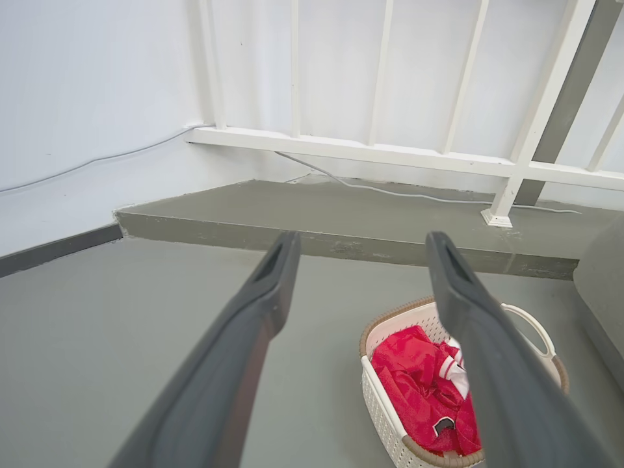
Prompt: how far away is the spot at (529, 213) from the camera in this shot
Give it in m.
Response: Approximately 0.922 m

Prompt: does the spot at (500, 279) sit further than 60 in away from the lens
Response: Nope

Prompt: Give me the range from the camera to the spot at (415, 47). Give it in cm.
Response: Approximately 69.9 cm

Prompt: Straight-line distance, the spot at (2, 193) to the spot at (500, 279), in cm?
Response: Approximately 115.2 cm

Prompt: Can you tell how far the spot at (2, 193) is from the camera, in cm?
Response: Approximately 70.6 cm

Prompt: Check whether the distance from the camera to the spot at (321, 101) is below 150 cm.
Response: Yep

